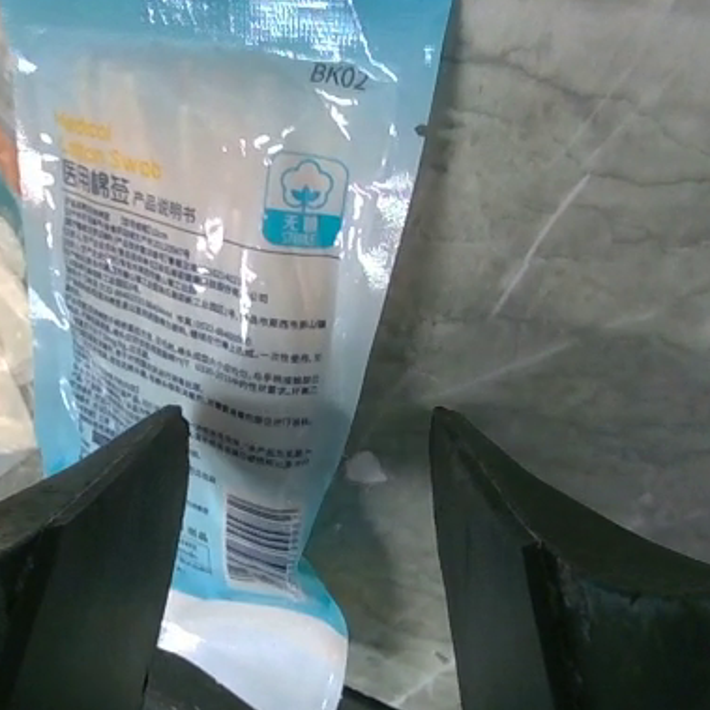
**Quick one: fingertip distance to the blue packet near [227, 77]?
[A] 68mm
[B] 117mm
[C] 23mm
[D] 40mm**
A

